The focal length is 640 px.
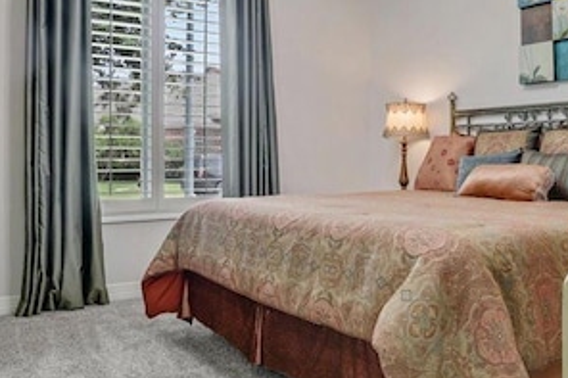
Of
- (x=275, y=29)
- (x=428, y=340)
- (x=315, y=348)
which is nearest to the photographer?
(x=428, y=340)

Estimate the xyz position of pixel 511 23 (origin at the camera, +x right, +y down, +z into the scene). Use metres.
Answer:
(1.53, -1.11, 4.26)

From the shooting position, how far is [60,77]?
397 centimetres

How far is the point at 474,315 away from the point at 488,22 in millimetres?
3121

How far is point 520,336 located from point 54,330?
2567 millimetres

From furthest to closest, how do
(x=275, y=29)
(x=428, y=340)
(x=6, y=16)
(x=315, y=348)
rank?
(x=275, y=29), (x=6, y=16), (x=315, y=348), (x=428, y=340)

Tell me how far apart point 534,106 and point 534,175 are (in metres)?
1.03

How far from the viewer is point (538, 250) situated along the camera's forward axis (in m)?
2.06

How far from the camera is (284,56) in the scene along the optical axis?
199 inches

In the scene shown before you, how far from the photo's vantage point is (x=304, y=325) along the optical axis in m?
2.51

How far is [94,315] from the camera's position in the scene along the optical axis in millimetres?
3862

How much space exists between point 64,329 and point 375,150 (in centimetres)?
297

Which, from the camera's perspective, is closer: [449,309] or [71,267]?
[449,309]

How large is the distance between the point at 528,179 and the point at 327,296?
1524 mm

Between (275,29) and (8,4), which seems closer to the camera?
(8,4)

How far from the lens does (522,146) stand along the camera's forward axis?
12.6 ft

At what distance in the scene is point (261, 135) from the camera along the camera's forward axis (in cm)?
475

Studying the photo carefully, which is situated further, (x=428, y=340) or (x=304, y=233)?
(x=304, y=233)

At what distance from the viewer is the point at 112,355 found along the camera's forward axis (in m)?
3.10

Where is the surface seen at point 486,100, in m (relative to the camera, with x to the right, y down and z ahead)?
(1.43, -0.62, 4.48)

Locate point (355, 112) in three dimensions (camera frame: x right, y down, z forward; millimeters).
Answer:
(622, -665, 5491)

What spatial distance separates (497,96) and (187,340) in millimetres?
2656

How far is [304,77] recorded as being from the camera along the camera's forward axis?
5.17 meters
